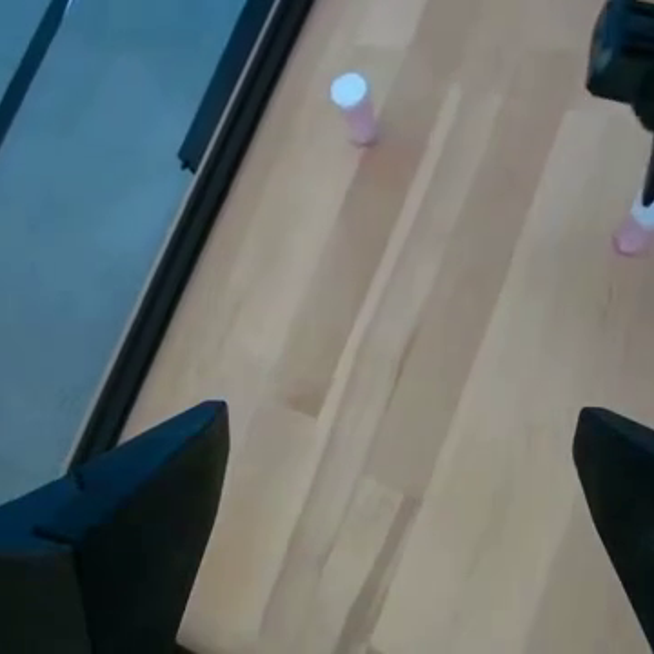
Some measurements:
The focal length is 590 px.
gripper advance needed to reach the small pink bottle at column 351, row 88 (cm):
36.8
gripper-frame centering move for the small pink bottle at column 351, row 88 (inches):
left: 0.4, up: 3.0
